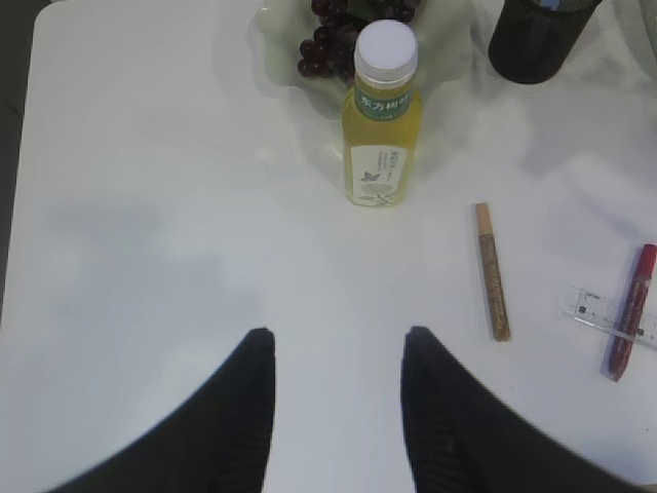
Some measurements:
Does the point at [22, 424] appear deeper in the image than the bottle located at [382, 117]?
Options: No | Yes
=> Yes
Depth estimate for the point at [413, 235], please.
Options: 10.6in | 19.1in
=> 19.1in
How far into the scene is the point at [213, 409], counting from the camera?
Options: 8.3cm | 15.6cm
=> 8.3cm
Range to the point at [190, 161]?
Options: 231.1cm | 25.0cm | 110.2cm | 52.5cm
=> 52.5cm
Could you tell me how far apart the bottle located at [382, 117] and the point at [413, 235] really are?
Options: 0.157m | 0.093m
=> 0.157m
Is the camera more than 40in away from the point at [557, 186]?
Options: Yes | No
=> No
